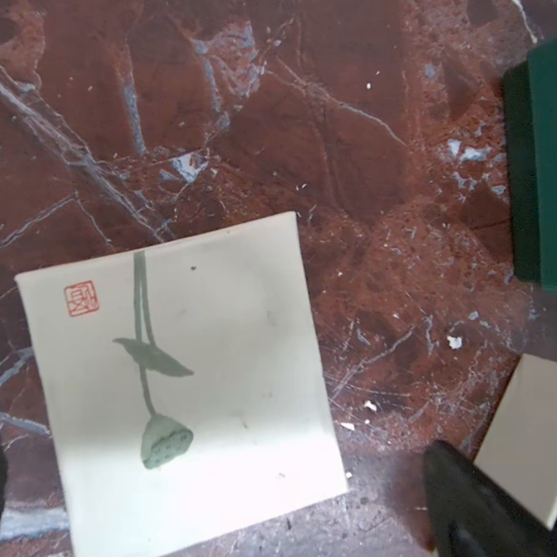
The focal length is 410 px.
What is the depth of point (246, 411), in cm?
12.9
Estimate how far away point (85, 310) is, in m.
0.123
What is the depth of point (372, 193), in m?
0.162
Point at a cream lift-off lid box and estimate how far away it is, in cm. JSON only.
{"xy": [177, 344], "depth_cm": 12.7}
